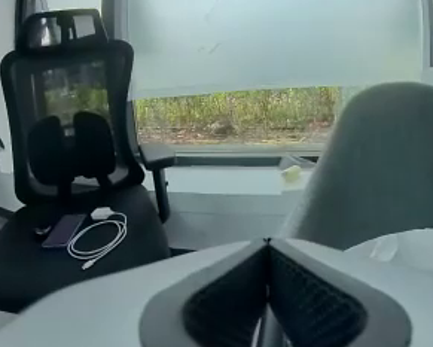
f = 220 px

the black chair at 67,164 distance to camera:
31.9 inches
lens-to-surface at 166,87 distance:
45.3 inches
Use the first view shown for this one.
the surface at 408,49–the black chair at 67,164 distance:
62.4 inches
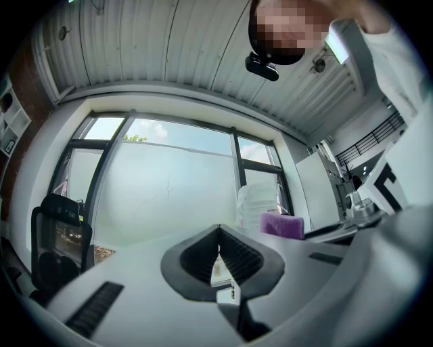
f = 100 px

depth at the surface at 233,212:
44.1 inches
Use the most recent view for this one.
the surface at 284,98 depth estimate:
53.2 inches
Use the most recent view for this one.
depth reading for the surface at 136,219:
31.0 inches
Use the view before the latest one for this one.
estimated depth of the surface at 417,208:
11.8 inches
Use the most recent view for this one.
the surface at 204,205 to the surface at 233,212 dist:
13.4 inches
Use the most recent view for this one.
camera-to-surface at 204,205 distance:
41.7 inches
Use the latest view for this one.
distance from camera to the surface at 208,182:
46.6 inches
